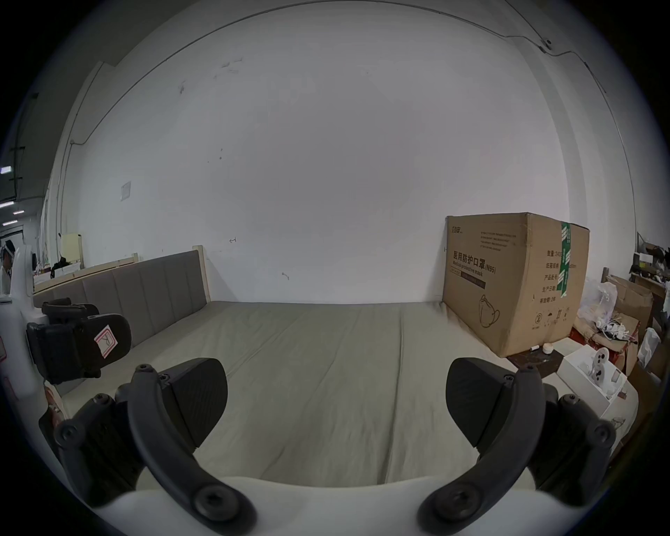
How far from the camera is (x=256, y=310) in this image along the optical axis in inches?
40.80

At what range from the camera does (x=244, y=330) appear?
2.640 ft

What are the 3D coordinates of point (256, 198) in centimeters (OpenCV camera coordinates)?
(-45.5, -41.0, 105.1)

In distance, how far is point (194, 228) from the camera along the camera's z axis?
1.12 meters

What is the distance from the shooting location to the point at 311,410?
1.315ft

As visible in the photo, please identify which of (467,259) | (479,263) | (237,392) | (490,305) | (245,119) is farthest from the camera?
(245,119)

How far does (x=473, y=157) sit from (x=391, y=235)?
0.74 metres

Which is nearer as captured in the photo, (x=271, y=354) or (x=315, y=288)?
(x=271, y=354)

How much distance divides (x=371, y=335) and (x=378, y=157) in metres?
0.90

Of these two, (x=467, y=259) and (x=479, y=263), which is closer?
(x=479, y=263)

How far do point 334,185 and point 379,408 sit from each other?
100.2 cm

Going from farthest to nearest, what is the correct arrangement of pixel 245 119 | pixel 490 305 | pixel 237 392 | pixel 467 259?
pixel 245 119 > pixel 467 259 > pixel 490 305 > pixel 237 392

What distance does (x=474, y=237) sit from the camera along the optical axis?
2.415 feet

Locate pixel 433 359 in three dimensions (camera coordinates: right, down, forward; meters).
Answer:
(0.327, 0.303, 0.561)

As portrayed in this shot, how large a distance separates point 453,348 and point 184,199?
1.76 metres

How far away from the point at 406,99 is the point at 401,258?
0.97m

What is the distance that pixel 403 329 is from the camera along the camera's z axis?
2.566 feet

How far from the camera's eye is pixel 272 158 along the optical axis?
995 millimetres

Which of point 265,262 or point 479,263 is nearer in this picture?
point 479,263

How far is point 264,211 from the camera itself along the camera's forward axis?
106.5cm

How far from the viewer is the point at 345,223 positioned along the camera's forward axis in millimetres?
1046

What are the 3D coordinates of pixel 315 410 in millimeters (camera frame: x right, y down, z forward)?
(-46, 347, 401)

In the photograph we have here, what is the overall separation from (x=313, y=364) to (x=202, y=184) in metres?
1.28
